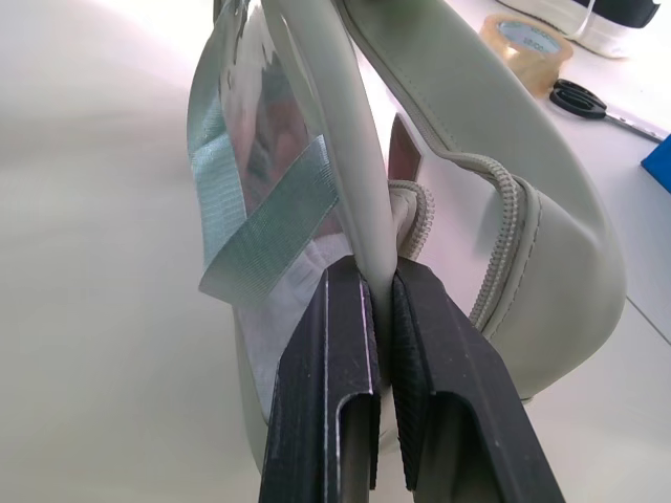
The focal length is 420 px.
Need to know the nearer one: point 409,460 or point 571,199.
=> Point 409,460
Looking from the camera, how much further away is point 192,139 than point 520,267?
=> 117 mm
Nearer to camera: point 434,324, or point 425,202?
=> Point 434,324
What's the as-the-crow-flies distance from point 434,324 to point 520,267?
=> 35 mm
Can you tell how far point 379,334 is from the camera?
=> 78 mm
